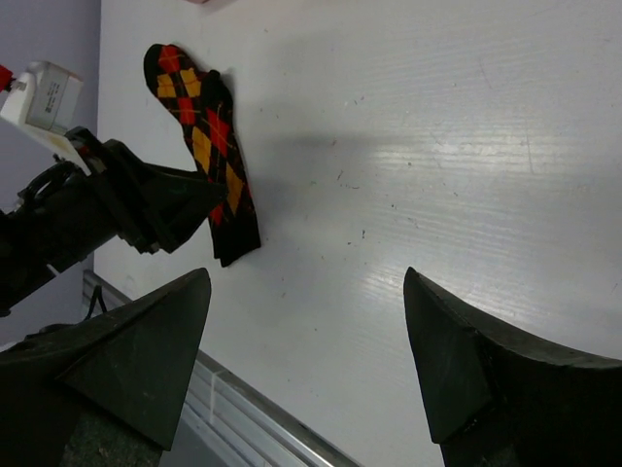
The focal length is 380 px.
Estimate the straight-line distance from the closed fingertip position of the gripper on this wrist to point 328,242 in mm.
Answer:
170

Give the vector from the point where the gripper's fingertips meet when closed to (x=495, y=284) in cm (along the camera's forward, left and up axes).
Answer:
(7.7, -11.0, -1.3)

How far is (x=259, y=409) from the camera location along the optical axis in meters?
0.385

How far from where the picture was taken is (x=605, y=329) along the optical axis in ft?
0.623

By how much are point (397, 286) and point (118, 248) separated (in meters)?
0.555

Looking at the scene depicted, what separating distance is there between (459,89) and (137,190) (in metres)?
0.243

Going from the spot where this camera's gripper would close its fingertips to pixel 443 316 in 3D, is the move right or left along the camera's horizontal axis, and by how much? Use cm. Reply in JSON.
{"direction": "right", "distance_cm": 3.8}

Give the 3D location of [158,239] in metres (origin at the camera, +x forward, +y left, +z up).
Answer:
(0.321, 0.135, -0.007)

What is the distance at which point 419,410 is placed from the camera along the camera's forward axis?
0.863ft

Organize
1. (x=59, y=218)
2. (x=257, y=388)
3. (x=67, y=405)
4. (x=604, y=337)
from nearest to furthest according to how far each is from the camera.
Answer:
(x=67, y=405) → (x=604, y=337) → (x=59, y=218) → (x=257, y=388)

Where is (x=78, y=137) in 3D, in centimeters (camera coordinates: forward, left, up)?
(29.6, 18.8, 7.3)

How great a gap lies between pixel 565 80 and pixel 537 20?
3.8cm

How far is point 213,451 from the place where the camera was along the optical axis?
1.453ft

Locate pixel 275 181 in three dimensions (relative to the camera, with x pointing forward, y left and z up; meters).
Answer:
(0.363, 0.041, 0.047)

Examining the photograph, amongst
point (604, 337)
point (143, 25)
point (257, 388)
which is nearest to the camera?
point (604, 337)

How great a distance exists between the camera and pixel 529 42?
0.693 feet

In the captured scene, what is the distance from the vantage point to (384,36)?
0.906 ft

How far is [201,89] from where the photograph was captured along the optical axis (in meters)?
0.426

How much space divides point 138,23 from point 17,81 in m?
0.397

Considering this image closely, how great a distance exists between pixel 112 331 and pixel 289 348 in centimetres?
28.3

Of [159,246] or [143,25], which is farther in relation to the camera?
[143,25]

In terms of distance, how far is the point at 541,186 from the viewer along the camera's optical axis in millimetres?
209

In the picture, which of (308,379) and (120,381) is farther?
(308,379)

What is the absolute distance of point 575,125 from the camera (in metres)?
0.197

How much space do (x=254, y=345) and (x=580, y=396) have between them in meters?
0.371

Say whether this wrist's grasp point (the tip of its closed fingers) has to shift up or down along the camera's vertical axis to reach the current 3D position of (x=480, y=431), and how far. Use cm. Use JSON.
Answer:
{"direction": "down", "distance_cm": 2.2}

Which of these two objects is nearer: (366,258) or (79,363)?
(79,363)
